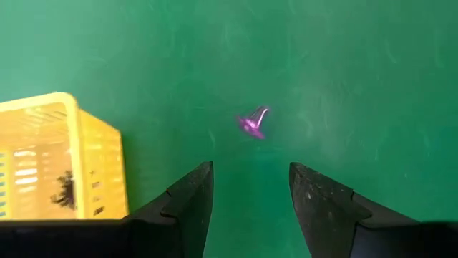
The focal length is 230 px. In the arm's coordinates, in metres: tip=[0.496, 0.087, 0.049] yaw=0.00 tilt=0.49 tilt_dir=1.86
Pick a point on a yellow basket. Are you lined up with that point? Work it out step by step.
Yellow basket: pixel (61, 161)
Going straight down, the gripper lands at: (256, 167)
Gap right in the picture ≈ -0.143 m
Gap up in the picture ≈ 0.003 m
Picture right, in the arm's axes = (cos(yaw), sin(yaw)) = (cos(0.00), sin(0.00)) = (1.000, 0.000)
Picture up, in the arm's axes = (-sin(yaw), cos(yaw)) = (0.000, 1.000)
Move = gap right × picture right + gap up × picture up = -0.143 × (1.000, 0.000) + 0.003 × (0.000, 1.000) = (-0.143, 0.003) m
Goal = tip + move = (0.496, 0.087) + (-0.143, 0.003) = (0.353, 0.090) m
Distance to move = √((-0.143)² + 0.003²) = 0.143 m
Lined up (within 0.02 m)? 0.143 ≥ 0.02, so no
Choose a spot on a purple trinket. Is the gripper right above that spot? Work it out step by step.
Purple trinket: pixel (252, 123)
Going straight down, the gripper lands at: (256, 167)
Gap right in the picture ≈ -0.003 m
Gap up in the picture ≈ 0.030 m
Picture right, in the arm's axes = (cos(yaw), sin(yaw)) = (cos(0.00), sin(0.00)) = (1.000, 0.000)
Picture up, in the arm's axes = (-sin(yaw), cos(yaw)) = (0.000, 1.000)
Move = gap right × picture right + gap up × picture up = -0.003 × (1.000, 0.000) + 0.030 × (0.000, 1.000) = (-0.003, 0.030) m
Goal = tip + move = (0.496, 0.087) + (-0.003, 0.030) = (0.493, 0.117) m
Distance to move = √((-0.003)² + 0.030²) = 0.030 m
Lined up (within 0.02 m)? 0.030 ≥ 0.02, so no
